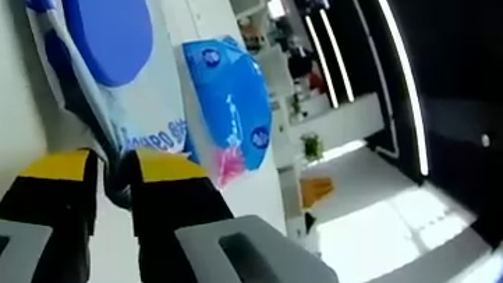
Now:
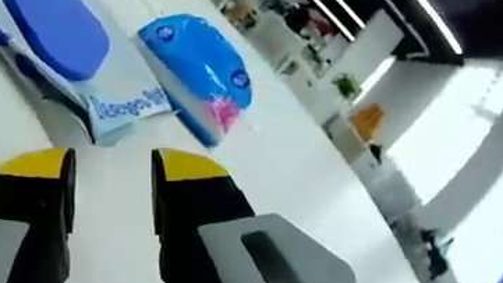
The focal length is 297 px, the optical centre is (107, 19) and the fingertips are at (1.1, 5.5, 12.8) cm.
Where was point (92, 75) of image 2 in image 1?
[125, 85]
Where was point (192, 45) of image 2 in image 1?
[232, 82]
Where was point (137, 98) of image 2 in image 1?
[161, 131]
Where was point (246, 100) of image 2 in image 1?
[256, 163]
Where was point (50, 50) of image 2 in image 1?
[88, 35]
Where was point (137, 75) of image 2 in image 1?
[168, 100]
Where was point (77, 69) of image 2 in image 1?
[111, 71]
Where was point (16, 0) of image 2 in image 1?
out of view
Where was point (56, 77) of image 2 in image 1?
[86, 76]
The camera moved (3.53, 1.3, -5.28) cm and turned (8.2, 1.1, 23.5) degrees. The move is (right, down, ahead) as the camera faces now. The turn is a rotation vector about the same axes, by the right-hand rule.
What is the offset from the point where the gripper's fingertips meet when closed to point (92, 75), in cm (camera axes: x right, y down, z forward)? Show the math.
In image 1: (125, 85)
Lens distortion: small
Corrected for the turn = (125, 85) rotated by (-8.2, -1.1, -23.5) degrees = (155, 118)
Parallax in x = 155 - 92 = 63 px
Pixels from centre = 155 - 107 = 48 px
Depth = (focal length × move right - pixels from centre × move ahead) / parallax = (297 × 3.53 - 48 × (-5.28)) / 63 = (1048.41 - (-253.44)) / 63 = 1301.85 / 63 = 20.7 cm
Right of the camera = (x - centre x) × depth / focal length = (92 - 107) × 20.7 / 297 = -1.0 cm
Down from the camera = (y - centre y) × depth / focal length = (75 - 19) × 20.7 / 297 = 3.9 cm
From the fingertips = (right, down, depth) - fingertips = (-1.0, 3.9, 20.7) - (1.1, 5.5, 12.8) = (-2.1, -1.6, 7.9) cm
Between the fingers? no
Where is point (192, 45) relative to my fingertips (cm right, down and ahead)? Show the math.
In image 1: (232, 82)
Lens distortion: too large to triangulate
Depth by eye ≈ 27.9 cm
Right of the camera ≈ 8.3 cm
Down from the camera ≈ 2.5 cm
From the fingertips = (right, down, depth) - fingertips = (8.3, 2.5, 27.9) - (1.1, 5.5, 12.8) = (7.2, -3.0, 15.1) cm
Between the fingers? no
